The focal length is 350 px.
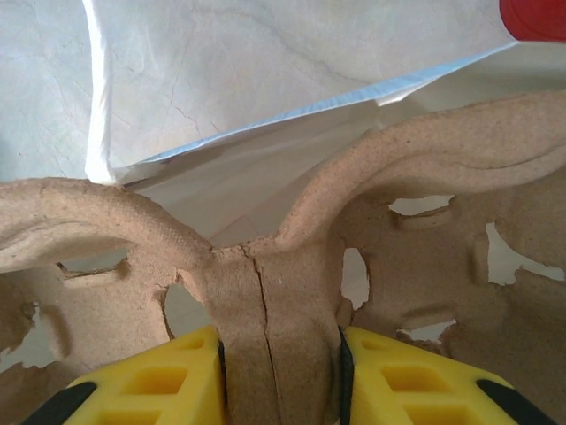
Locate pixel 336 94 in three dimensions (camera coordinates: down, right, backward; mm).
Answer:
(-113, 54, -327)

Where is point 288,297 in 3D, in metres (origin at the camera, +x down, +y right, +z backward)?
(0.018, 0.002, -0.077)

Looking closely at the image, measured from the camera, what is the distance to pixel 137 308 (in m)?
0.114

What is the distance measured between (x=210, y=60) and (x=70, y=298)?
0.298 metres

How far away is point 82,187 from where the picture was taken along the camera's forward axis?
0.071 meters

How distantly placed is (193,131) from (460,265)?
0.976 ft

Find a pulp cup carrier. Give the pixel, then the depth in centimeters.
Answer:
[425, 150], 7.6 centimeters

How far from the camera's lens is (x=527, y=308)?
0.111 m

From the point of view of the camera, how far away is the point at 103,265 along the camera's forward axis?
109 millimetres

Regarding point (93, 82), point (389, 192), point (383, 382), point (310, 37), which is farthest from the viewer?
point (93, 82)

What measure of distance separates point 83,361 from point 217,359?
74 millimetres

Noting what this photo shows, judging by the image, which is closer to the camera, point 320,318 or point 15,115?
point 320,318

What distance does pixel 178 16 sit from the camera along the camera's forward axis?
1.172ft

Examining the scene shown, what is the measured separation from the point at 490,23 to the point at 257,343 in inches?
14.07

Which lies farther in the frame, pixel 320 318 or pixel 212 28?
pixel 212 28

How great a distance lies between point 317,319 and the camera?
0.077 meters

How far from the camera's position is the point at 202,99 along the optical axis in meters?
0.351

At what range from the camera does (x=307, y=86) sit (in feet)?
1.091
